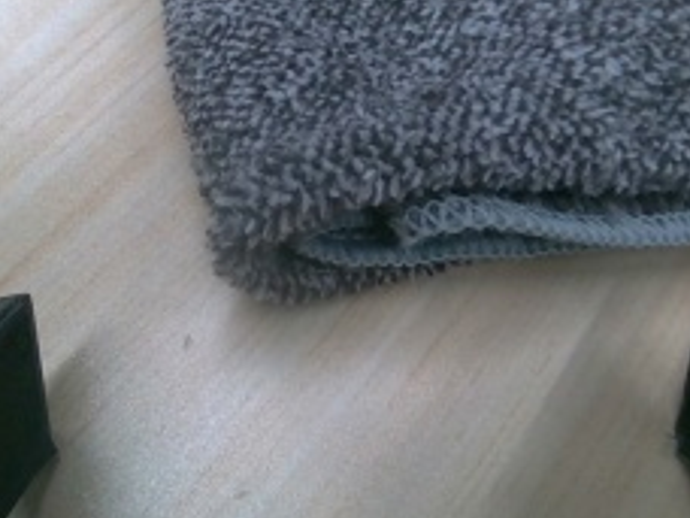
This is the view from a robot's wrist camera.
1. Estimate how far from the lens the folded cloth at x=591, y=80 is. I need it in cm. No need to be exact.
~10 centimeters
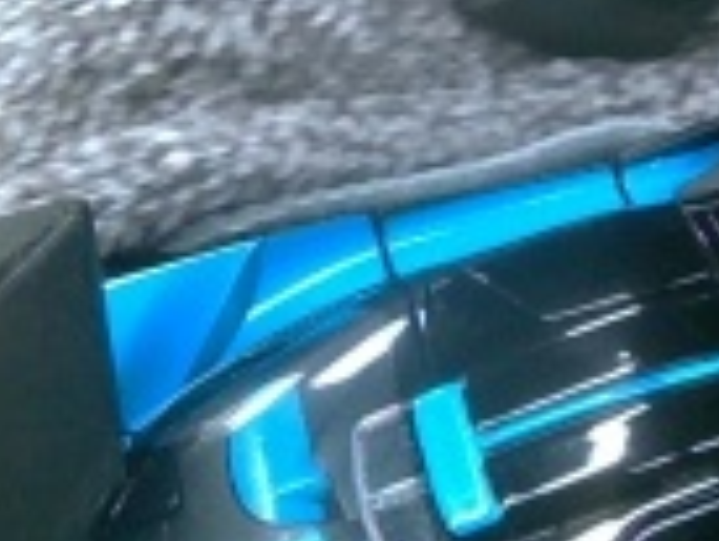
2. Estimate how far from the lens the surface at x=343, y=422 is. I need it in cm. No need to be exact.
~10 centimeters
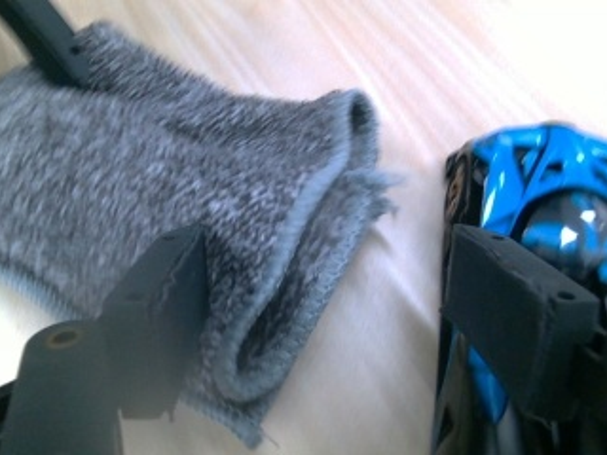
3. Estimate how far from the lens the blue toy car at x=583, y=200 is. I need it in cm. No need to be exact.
~12 centimeters
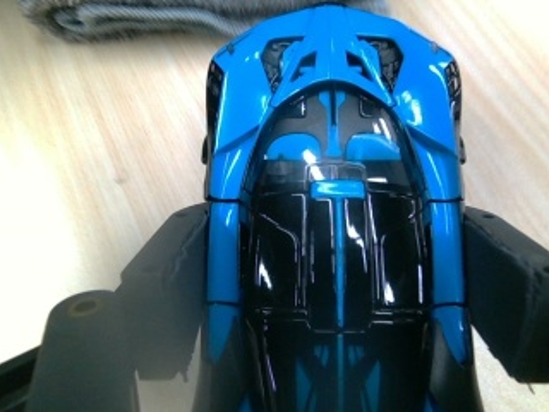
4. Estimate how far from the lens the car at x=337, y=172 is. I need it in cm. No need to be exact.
~8 centimeters
